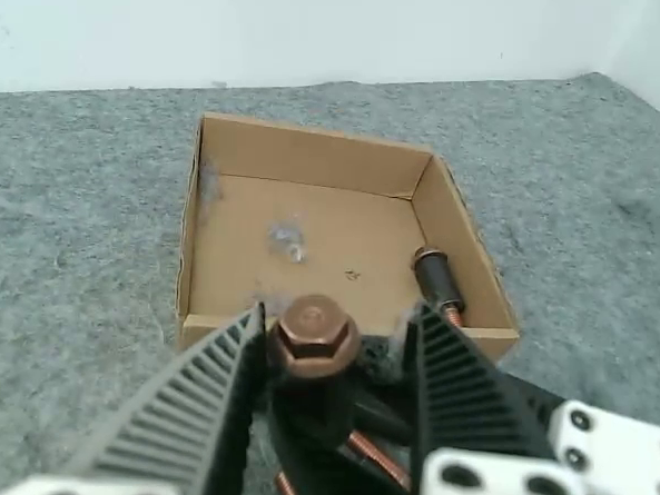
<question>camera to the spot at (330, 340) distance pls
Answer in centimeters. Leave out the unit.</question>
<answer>11.2</answer>
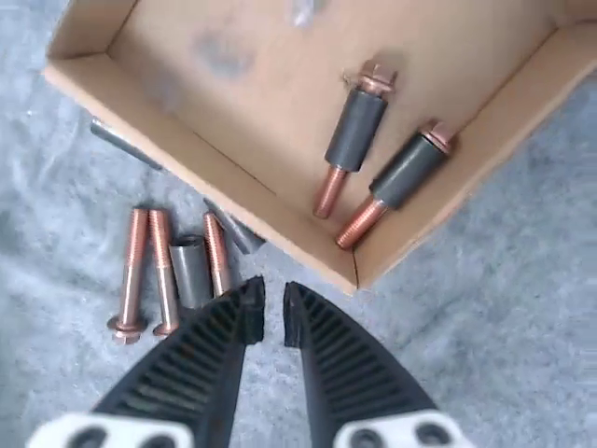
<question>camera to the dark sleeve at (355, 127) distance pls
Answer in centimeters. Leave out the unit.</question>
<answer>17.9</answer>
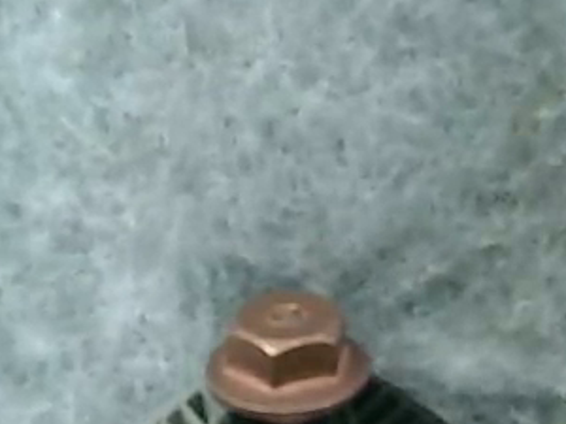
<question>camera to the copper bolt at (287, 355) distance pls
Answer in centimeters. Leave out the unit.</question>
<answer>10.6</answer>
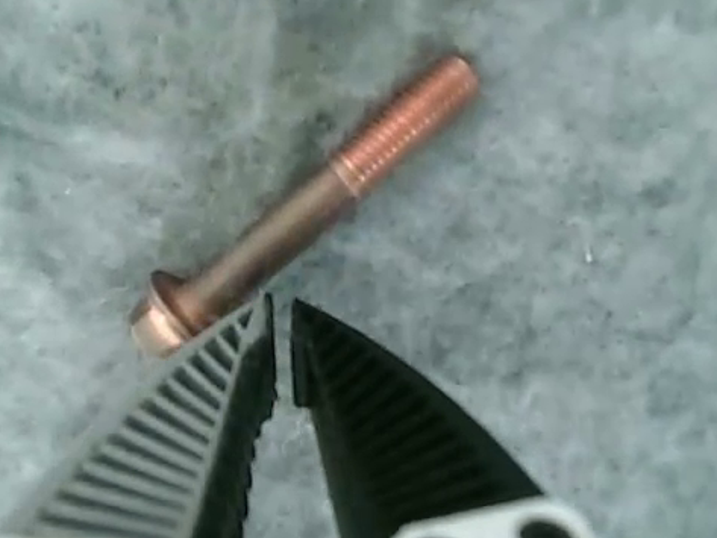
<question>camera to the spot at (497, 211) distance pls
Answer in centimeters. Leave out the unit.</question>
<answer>13.6</answer>
